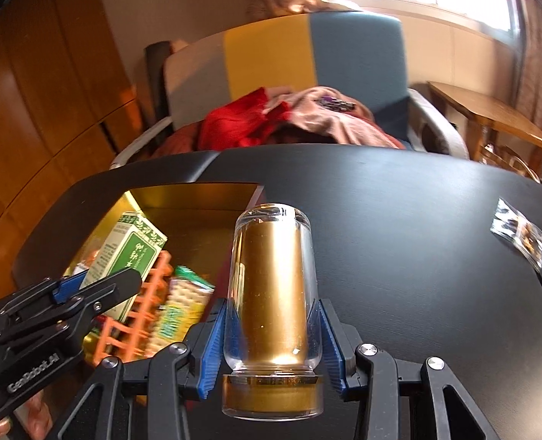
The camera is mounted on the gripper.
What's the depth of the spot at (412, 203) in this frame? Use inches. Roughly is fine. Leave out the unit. 12
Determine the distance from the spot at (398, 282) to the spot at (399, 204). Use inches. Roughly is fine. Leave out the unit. 5
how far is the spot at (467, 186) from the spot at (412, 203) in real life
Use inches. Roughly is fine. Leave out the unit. 6
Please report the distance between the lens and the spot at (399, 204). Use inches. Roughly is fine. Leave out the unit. 12
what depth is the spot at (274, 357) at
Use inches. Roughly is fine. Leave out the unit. 3
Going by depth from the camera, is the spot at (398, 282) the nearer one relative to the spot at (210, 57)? yes
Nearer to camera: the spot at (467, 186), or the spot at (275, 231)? spot at (275, 231)
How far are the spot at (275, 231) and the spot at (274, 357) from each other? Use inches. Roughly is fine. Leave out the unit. 2
